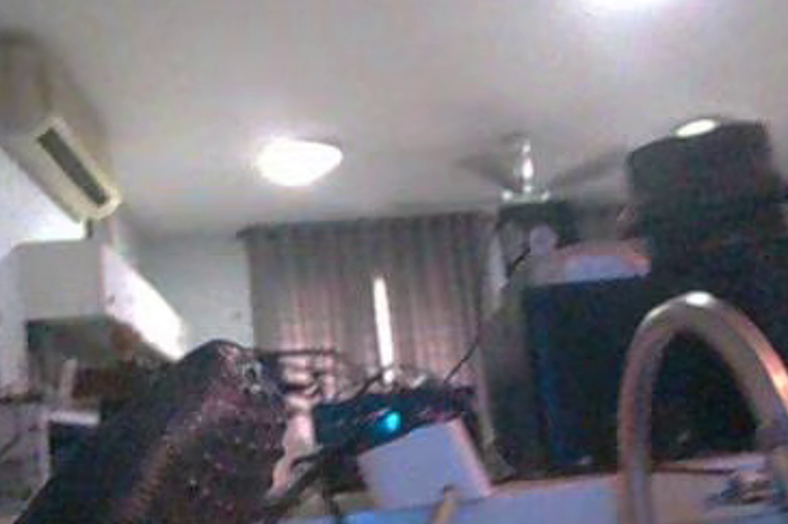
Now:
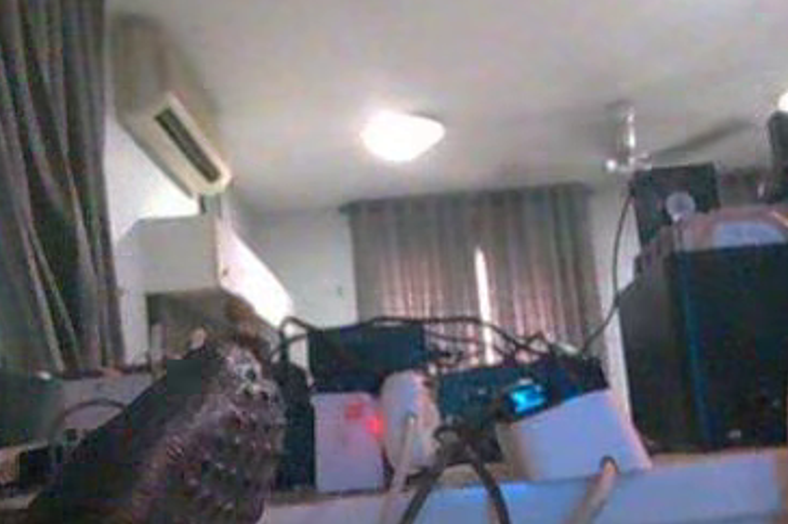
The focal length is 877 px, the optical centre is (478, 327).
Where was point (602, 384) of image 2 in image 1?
[454, 414]
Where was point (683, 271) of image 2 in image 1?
[537, 305]
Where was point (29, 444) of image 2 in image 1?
out of view
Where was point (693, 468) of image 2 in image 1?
[530, 496]
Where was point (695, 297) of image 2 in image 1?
[548, 330]
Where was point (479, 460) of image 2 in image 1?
[328, 491]
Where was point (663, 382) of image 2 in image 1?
[519, 411]
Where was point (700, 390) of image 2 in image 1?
[551, 419]
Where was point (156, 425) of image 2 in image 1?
on the gripper
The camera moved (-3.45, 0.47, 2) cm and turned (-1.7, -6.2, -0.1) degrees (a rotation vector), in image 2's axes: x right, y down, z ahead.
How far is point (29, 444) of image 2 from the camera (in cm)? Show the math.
Match in image 1: out of view, so can't triangulate
Depth by eye ≈ 64.3 cm
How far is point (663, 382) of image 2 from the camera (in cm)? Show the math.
Match in image 1: (519, 411)
Lens distortion: small
With the camera's turn undone = (519, 411) rotated by (1.7, 6.2, 0.1) degrees = (615, 386)
Shift in x = 615 - 663 = -48 px
Pixels from centre = 615 - 478 = 137 px
Depth = (focal length · move right - pixels from centre · move ahead) / shift = (877 · (-3.45) - 137 · 2) / (-48) = (-3025.65 - 274) / (-48) = -3299.65 / (-48) = 68.7 cm
